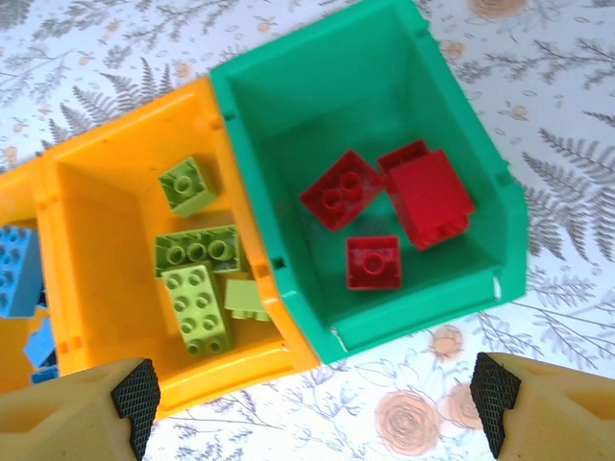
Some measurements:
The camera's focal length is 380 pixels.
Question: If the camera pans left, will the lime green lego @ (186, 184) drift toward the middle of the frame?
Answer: Yes.

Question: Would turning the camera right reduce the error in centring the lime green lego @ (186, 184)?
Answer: No.

